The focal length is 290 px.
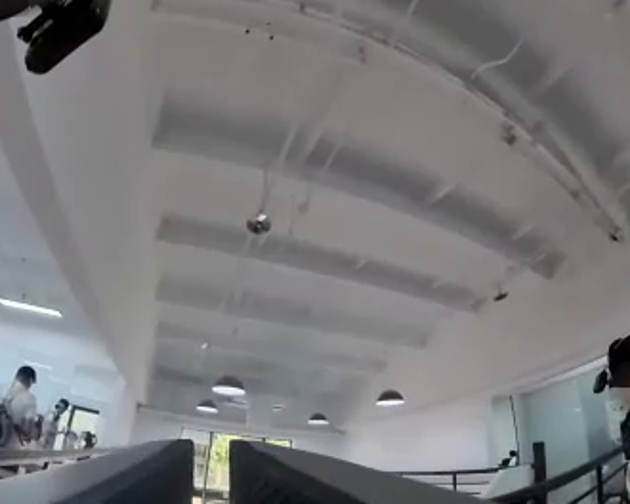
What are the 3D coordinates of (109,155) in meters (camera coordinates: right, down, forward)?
(-1.218, -0.653, 1.459)

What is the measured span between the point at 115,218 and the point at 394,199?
8.585 feet

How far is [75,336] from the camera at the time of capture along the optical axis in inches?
163.68

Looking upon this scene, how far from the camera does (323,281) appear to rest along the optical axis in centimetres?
436.5

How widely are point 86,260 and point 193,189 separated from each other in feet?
5.161

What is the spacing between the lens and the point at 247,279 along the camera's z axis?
13.687ft

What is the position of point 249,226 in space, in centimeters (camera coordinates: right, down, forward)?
(-50.8, -21.0, 225.3)

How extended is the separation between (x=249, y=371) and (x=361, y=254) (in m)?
4.197

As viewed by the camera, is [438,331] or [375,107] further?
[438,331]

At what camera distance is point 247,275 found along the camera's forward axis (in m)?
4.097

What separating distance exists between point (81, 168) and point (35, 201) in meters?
0.299

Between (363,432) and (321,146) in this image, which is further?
(363,432)

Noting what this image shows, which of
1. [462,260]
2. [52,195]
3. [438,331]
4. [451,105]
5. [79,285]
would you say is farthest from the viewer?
[438,331]

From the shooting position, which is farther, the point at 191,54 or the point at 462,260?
the point at 462,260

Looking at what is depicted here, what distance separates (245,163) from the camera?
249.4 cm

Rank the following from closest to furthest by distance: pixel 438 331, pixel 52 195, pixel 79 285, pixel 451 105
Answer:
1. pixel 52 195
2. pixel 79 285
3. pixel 451 105
4. pixel 438 331

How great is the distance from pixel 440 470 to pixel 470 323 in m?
2.696

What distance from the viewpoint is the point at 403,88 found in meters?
2.234

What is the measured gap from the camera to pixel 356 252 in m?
3.957

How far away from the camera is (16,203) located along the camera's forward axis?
2389 millimetres

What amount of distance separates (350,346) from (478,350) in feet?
7.911

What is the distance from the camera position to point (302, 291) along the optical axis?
4548 millimetres

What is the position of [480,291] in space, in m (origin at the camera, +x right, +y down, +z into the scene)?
(2.820, 0.589, 4.927)
